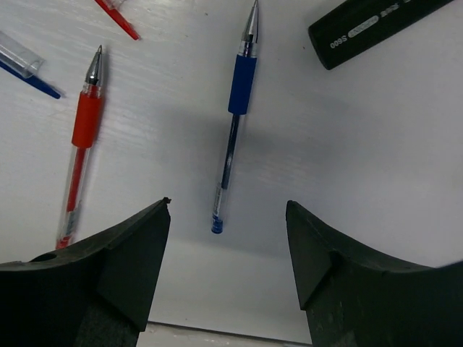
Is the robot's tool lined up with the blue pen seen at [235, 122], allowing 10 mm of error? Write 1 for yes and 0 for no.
0
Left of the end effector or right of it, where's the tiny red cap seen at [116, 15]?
left
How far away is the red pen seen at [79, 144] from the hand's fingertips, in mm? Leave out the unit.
86
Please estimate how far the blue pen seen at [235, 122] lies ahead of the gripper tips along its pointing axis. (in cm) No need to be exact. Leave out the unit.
4
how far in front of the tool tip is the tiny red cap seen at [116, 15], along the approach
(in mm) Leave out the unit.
56
